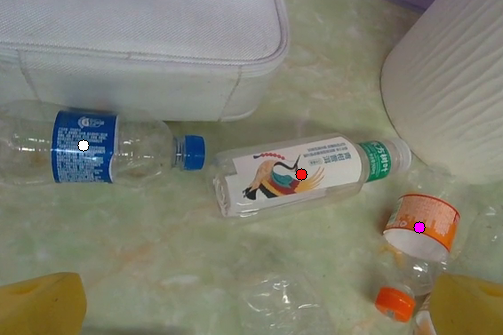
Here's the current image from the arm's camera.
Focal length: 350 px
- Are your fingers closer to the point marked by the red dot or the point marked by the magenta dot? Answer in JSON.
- {"answer": "point marked by the red dot"}
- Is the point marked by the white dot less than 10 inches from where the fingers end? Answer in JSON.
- {"answer": true}
